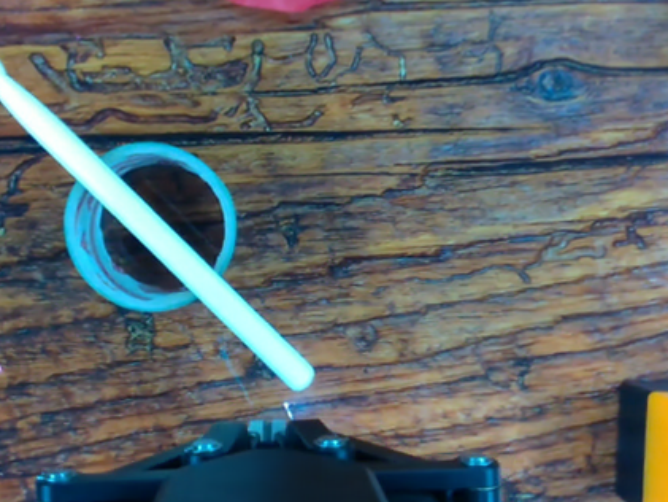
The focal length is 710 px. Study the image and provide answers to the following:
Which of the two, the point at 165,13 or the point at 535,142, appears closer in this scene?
the point at 165,13

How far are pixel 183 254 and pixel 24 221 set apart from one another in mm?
121

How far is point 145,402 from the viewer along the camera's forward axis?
16.20 inches

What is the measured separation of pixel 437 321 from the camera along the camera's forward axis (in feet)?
1.409

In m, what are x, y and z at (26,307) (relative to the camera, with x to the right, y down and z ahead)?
(-0.177, 0.032, 0.400)

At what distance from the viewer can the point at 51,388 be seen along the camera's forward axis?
1.327 feet

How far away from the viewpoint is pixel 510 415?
43.7 centimetres

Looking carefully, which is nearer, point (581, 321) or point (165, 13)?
point (165, 13)

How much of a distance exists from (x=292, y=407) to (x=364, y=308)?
0.072m

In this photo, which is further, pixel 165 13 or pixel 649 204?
pixel 649 204

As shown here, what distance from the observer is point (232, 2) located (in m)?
0.401

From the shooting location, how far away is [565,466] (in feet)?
1.451

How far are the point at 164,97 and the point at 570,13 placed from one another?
9.43 inches

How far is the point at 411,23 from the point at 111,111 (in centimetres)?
18.0

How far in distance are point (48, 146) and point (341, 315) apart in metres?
0.189

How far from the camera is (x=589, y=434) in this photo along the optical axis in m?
0.443

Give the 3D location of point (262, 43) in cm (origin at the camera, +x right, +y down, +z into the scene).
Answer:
(-4.1, -11.9, 40.9)

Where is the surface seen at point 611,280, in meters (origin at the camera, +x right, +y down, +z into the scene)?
(0.163, 0.017, 0.441)

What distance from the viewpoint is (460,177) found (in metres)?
0.427

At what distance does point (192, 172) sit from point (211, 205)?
3.9cm

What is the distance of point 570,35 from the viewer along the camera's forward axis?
0.430m
